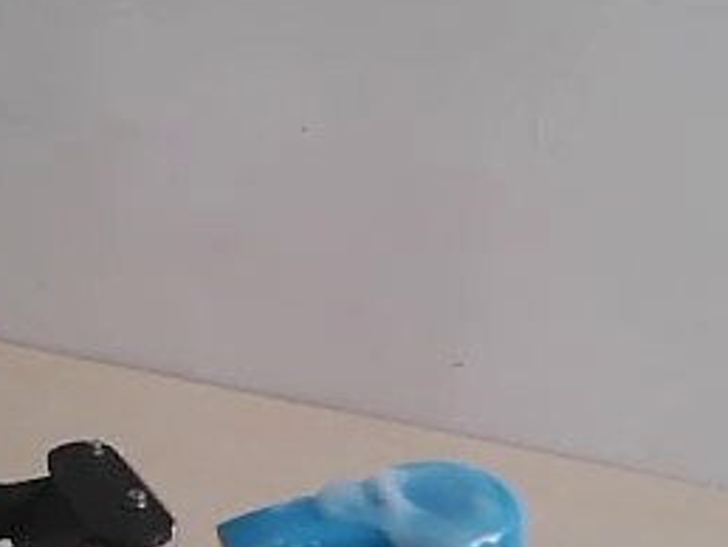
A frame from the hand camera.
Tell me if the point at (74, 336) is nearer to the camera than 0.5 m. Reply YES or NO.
NO
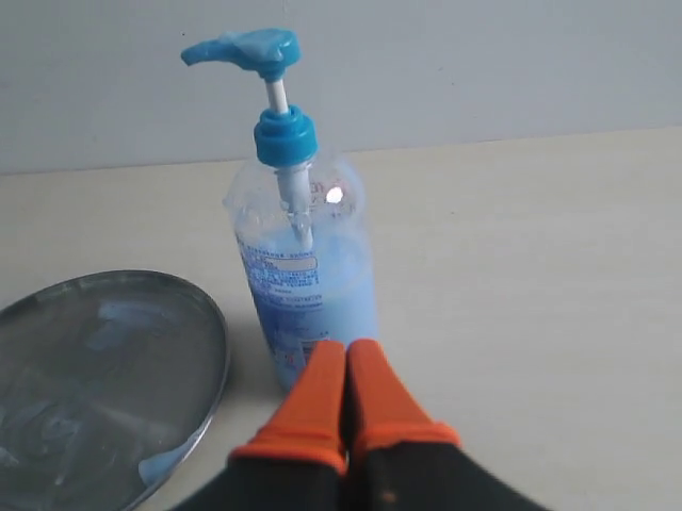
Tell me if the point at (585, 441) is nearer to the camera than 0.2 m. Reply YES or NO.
NO
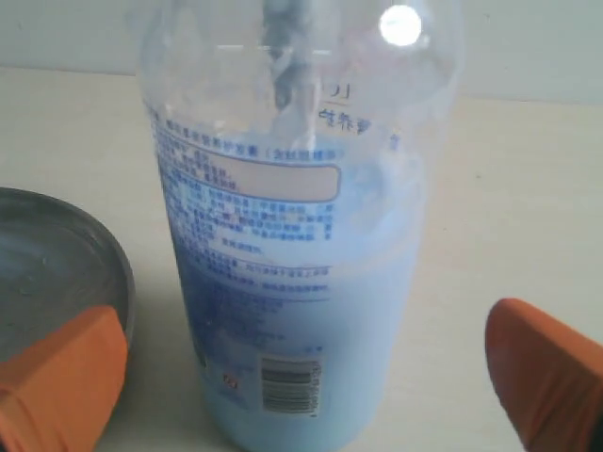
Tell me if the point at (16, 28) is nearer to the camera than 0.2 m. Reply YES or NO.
NO
